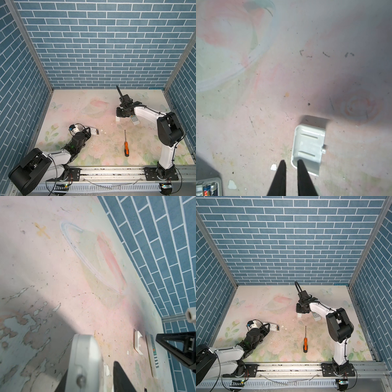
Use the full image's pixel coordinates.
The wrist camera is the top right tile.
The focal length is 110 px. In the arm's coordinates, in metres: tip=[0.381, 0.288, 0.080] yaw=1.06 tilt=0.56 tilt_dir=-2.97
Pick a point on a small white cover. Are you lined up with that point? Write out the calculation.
Small white cover: at (308, 146)
Going straight down, the gripper lands at: (303, 142)
Offset right in the image: about 0.007 m
Offset up in the image: about -0.004 m
Image right, in the arm's axes = (cos(yaw), sin(yaw)) = (cos(1.06), sin(1.06)) = (0.489, 0.872)
Image up, in the arm's axes = (-sin(yaw), cos(yaw)) = (-0.872, 0.489)
Move = offset right * image right + offset up * image up = 0.007 * (0.489, 0.872) + (-0.004) * (-0.872, 0.489) = (0.007, 0.004) m
Target = tip + move = (0.381, 0.288) + (0.007, 0.004) = (0.388, 0.292) m
Distance to move = sqrt(0.007^2 + 0.004^2) = 0.008 m
Lined up (within 0.02 m)? 0.008 < 0.02, so yes
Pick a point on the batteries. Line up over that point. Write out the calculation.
Batteries: at (209, 188)
Going straight down, the gripper lands at: (303, 142)
Offset right in the image: about -0.174 m
Offset up in the image: about -0.100 m
Image right, in the arm's axes = (cos(yaw), sin(yaw)) = (cos(1.06), sin(1.06)) = (0.489, 0.872)
Image up, in the arm's axes = (-sin(yaw), cos(yaw)) = (-0.872, 0.489)
Move = offset right * image right + offset up * image up = -0.174 * (0.489, 0.872) + (-0.100) * (-0.872, 0.489) = (0.002, -0.201) m
Target = tip + move = (0.381, 0.288) + (0.002, -0.201) = (0.383, 0.087) m
Distance to move = sqrt(0.002^2 + (-0.201)^2) = 0.201 m
Lined up to begin with (within 0.02 m)? 0.201 >= 0.02, so no
